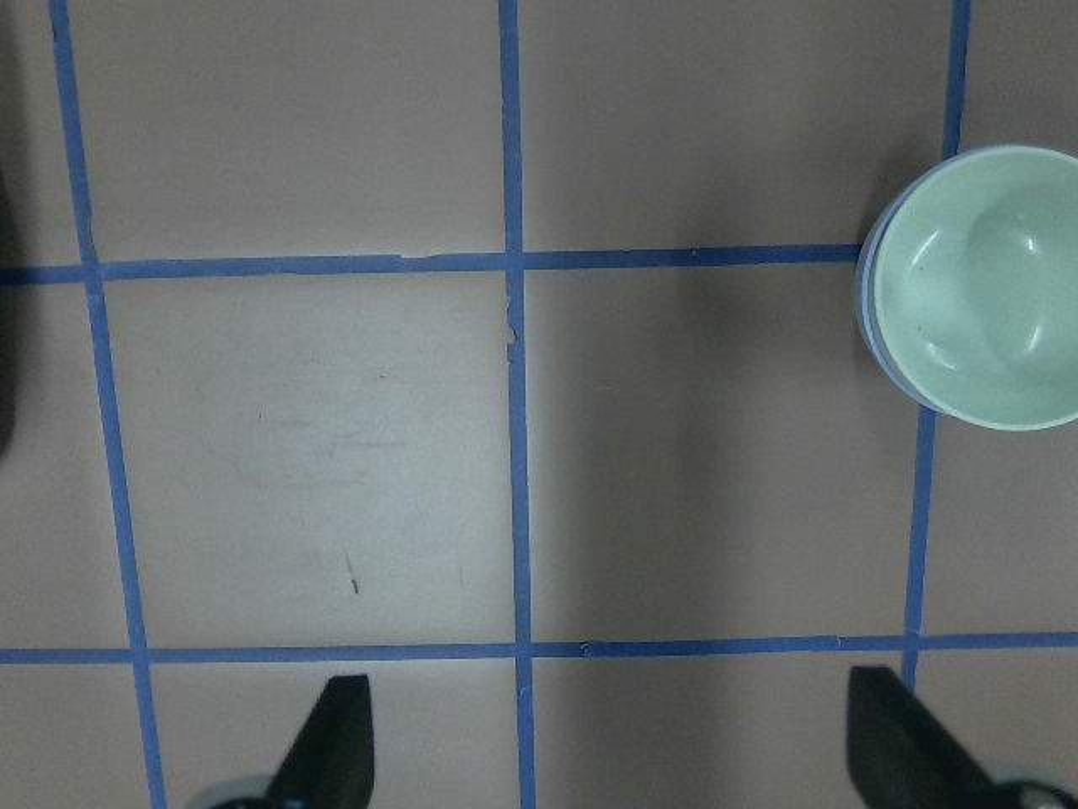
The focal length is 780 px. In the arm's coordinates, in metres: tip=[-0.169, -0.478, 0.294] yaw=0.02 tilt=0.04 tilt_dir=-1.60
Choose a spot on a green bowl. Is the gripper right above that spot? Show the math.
Green bowl: at (971, 299)
Going straight down, the gripper lands at: (569, 428)
Error right in the image: about 0.221 m
Error up in the image: about 0.071 m
Image right, in the arm's axes = (cos(yaw), sin(yaw)) = (cos(0.02), sin(0.02)) = (1.000, 0.020)
Image up, in the arm's axes = (-sin(yaw), cos(yaw)) = (-0.020, 1.000)
Move = error right * image right + error up * image up = 0.221 * (1.000, 0.020) + 0.071 * (-0.020, 1.000) = (0.220, 0.075) m
New position = tip + move = (-0.169, -0.478) + (0.220, 0.075) = (0.051, -0.403) m
Length of the move = sqrt(0.220^2 + 0.075^2) = 0.232 m
Lined up (within 0.02 m)? 0.232 >= 0.02, so no
